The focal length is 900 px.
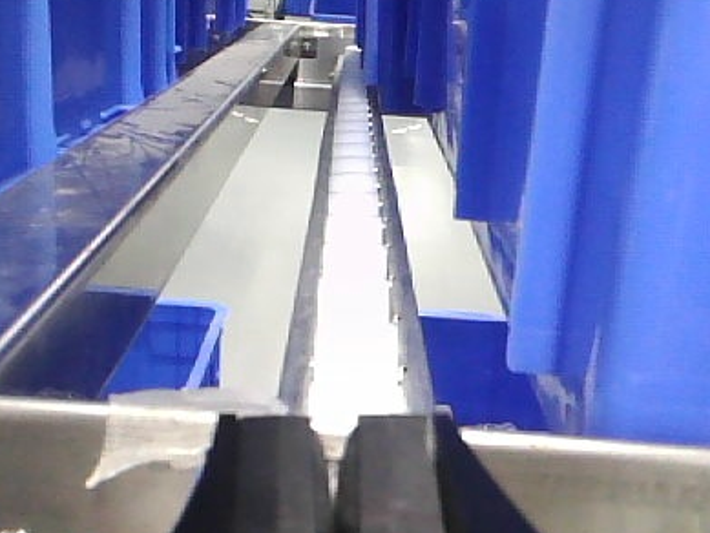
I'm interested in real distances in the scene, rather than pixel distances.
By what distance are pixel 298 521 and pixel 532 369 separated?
130 millimetres

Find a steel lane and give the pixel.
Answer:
(353, 229)

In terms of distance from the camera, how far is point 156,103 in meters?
0.40

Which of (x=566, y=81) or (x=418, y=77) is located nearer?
(x=566, y=81)

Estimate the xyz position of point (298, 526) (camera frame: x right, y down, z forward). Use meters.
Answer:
(-0.005, 0.025, 0.089)

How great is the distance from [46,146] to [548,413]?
21.4cm

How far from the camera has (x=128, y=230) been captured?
0.28 metres

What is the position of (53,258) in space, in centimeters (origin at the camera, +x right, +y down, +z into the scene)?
(-7.9, -0.2, 23.8)

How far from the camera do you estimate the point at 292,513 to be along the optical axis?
91mm

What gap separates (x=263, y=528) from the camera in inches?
3.49

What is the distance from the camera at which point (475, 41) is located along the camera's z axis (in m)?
0.28

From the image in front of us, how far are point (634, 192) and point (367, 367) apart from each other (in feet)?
0.28

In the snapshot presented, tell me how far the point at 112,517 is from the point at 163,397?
0.092ft

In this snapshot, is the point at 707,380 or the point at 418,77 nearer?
the point at 707,380

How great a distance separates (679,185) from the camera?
165 mm

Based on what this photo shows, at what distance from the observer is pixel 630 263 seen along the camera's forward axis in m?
0.17

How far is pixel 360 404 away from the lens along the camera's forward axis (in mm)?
209

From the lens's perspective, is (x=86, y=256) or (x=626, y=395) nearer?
(x=626, y=395)
